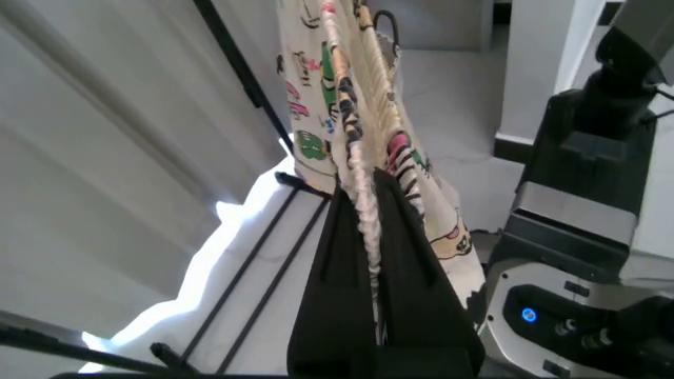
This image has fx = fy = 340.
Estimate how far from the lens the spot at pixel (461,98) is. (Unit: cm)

136.6 centimeters

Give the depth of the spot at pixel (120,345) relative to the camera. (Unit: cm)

112.2 centimeters

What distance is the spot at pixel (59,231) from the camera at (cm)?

90.7 centimeters

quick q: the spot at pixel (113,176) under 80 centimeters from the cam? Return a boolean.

false

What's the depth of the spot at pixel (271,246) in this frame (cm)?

119.7 centimeters

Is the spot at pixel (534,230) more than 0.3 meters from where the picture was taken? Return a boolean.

true

